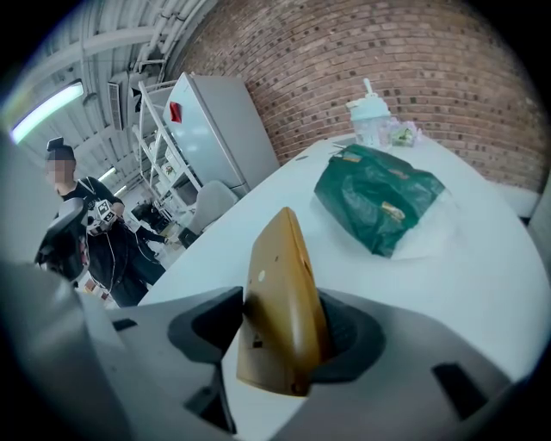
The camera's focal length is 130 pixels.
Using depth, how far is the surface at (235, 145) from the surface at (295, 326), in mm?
Around 1004 mm.
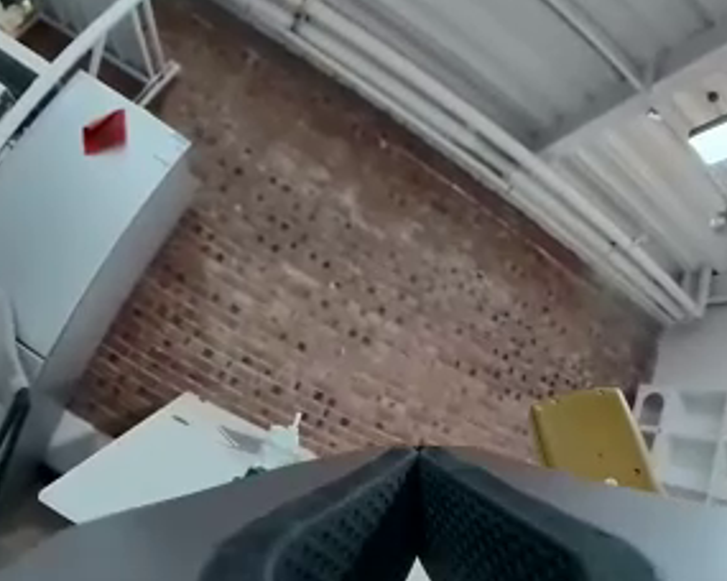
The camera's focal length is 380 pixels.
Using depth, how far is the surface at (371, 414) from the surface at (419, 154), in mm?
Around 1572 mm.
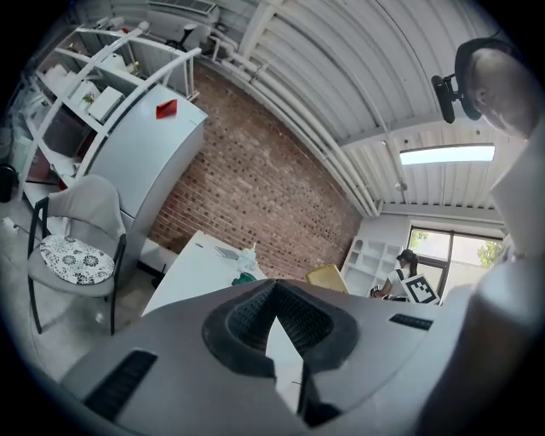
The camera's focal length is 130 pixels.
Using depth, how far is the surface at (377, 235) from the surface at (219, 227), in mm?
Around 3263 mm.
